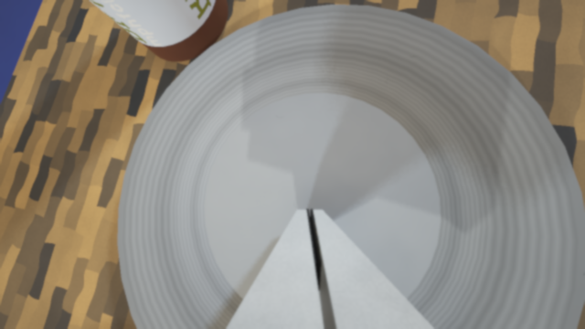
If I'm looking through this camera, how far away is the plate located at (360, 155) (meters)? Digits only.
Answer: 0.111
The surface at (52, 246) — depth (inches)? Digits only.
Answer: 5.5
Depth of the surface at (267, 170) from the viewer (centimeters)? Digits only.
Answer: 11.9
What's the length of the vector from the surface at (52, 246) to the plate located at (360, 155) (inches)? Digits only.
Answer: 7.8
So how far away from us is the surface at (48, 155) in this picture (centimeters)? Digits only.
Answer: 15.4
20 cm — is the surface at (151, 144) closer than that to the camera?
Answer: yes
